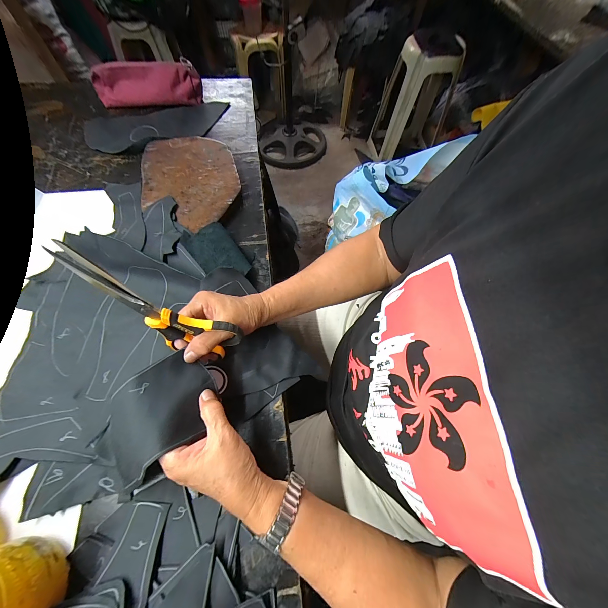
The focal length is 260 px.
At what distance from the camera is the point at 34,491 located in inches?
10.63

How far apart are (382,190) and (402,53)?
3.056ft

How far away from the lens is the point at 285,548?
0.231 metres

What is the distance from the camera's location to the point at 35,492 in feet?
0.886

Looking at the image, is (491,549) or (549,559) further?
(491,549)

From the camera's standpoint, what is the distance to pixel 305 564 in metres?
0.229

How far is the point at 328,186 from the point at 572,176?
1.521 meters

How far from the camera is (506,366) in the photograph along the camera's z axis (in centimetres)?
16.0

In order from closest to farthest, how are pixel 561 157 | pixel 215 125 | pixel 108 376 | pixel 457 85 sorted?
pixel 561 157 → pixel 108 376 → pixel 215 125 → pixel 457 85

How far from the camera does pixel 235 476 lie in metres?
0.237

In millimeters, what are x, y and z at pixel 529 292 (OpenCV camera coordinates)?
(137, -7, 155)

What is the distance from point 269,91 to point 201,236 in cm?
206.7

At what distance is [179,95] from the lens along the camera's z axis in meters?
0.609

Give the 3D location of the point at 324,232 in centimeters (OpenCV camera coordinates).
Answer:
(11.2, -39.0, 140.2)

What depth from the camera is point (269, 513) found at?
23.7 cm

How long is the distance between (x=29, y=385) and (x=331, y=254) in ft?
1.406

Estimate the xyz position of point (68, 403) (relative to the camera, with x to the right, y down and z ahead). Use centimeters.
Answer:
(-29.0, 12.3, 31.4)

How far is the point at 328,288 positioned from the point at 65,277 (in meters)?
0.395

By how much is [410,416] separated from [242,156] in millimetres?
568

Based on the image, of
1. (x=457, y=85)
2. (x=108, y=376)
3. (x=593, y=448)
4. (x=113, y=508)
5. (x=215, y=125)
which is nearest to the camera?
(x=593, y=448)

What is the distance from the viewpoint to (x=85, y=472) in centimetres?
28.6

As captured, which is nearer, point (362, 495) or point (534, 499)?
point (534, 499)
